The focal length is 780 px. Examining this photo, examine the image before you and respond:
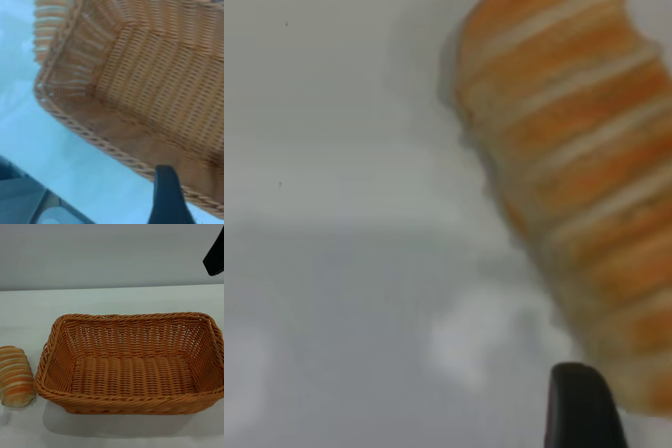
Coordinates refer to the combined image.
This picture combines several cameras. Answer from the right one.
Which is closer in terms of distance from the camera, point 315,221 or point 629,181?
point 629,181

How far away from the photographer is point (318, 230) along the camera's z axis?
0.820 feet

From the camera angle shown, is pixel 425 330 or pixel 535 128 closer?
pixel 535 128

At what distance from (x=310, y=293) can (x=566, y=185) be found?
0.283 ft

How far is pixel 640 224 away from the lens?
22.5 cm

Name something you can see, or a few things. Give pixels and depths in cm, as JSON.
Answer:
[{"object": "bread", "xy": [618, 180], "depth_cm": 22.6}]

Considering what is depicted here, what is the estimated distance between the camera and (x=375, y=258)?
0.826 feet

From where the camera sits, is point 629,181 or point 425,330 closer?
point 629,181

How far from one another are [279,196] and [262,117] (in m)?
0.026

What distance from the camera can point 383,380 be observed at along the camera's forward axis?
0.811 feet

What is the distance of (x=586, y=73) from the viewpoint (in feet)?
0.759

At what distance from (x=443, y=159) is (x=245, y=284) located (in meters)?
0.076

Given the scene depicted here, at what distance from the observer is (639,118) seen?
0.759ft

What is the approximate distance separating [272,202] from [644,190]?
11.4 centimetres

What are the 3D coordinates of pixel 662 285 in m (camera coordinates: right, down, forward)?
(0.060, 0.017, 0.223)

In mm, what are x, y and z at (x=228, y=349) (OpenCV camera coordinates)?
(-68, 39, 240)

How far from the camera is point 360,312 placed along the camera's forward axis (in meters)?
0.249

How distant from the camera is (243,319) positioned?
0.795 feet
